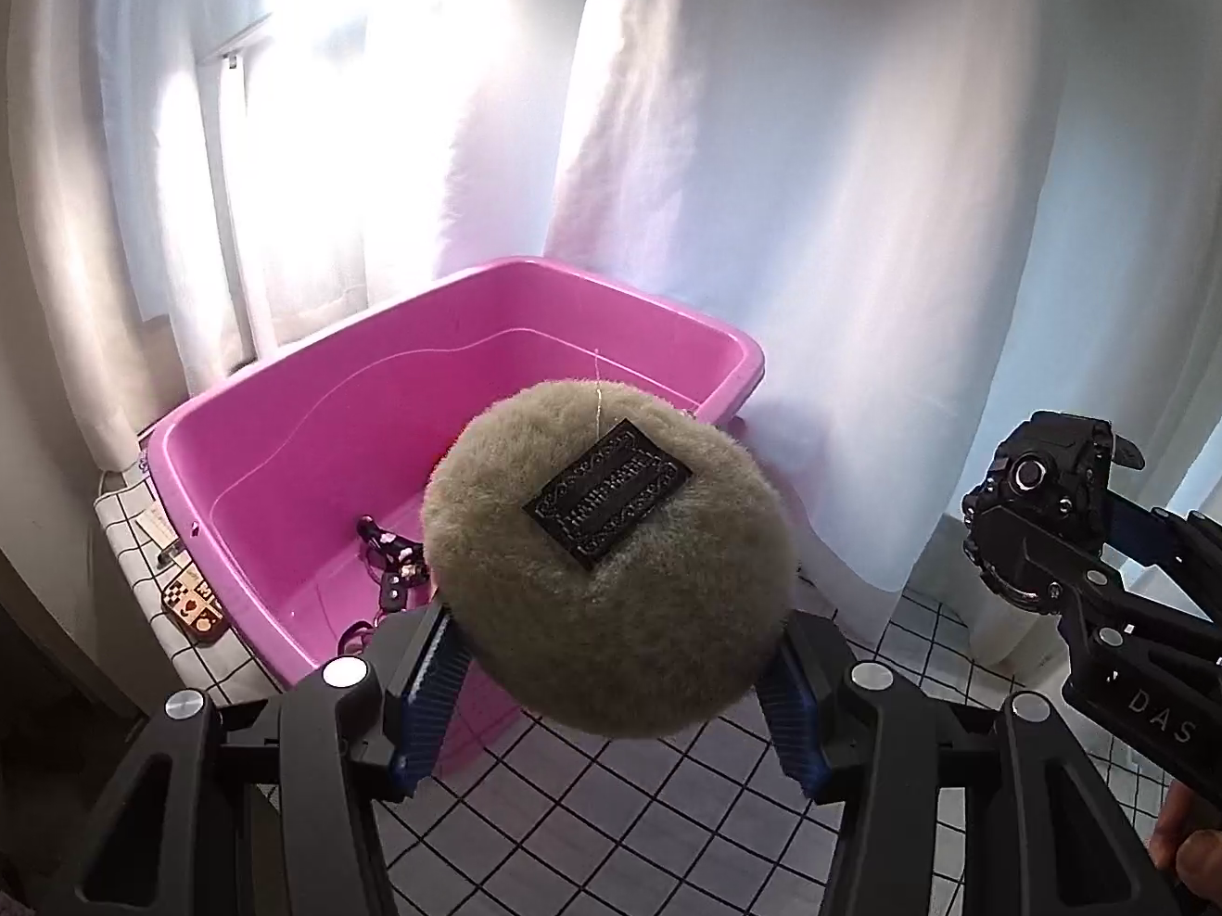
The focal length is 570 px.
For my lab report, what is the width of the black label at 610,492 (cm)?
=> 1.5 cm
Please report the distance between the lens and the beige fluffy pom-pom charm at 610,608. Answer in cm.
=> 8.4 cm
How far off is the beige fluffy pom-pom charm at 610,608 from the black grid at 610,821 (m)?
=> 0.300 m
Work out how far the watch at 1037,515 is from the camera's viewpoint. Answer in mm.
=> 137 mm
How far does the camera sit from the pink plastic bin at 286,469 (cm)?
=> 34.7 cm
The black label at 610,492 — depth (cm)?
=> 9.2 cm
